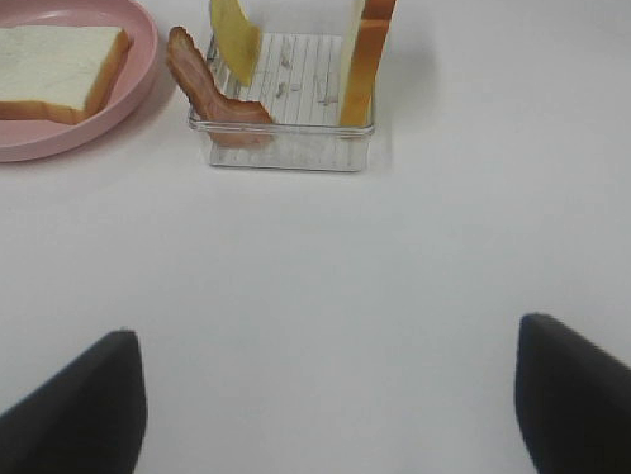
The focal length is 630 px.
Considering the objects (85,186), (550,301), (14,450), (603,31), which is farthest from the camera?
(603,31)

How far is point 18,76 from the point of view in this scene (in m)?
0.500

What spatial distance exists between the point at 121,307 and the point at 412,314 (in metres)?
0.183

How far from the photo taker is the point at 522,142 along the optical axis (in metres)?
0.488

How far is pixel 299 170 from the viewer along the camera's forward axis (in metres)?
0.474

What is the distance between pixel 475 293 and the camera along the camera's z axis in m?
0.407

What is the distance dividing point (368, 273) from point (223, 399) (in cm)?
12.1

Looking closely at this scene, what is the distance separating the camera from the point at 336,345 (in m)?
0.387

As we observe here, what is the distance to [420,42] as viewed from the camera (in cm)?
56.7

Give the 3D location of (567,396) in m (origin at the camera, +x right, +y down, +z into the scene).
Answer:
(0.039, 0.025, 0.100)

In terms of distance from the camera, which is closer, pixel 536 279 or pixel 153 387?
pixel 153 387

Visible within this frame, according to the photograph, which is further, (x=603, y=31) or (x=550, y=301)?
(x=603, y=31)

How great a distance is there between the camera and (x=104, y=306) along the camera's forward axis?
1.331ft

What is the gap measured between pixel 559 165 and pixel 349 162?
0.158 meters

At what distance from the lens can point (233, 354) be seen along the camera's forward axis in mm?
385

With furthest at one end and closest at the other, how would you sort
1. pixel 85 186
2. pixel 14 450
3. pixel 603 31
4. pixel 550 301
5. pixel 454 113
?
pixel 603 31, pixel 454 113, pixel 85 186, pixel 550 301, pixel 14 450

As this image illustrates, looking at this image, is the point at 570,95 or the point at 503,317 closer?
the point at 503,317

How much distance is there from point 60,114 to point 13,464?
0.457 m

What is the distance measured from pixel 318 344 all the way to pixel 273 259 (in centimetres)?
7.0

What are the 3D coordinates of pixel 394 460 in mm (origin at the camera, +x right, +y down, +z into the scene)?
(42, 119, 346)

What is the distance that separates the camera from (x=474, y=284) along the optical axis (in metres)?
0.411

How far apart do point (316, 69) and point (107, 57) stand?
0.174 meters

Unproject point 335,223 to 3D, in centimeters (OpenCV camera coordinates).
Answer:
(1.4, -0.9, 44.4)
